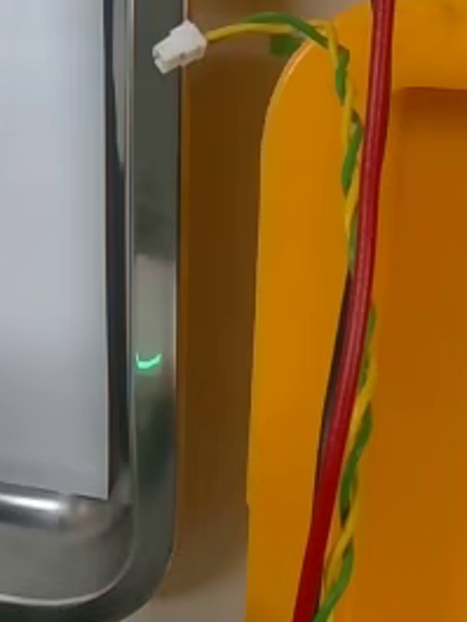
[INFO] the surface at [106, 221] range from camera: 23.1 cm.
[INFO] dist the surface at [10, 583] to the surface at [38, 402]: 4.8 cm.
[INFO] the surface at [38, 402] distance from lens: 25.4 cm.
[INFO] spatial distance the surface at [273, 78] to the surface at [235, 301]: 5.6 cm.
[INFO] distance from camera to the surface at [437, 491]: 23.6 cm.
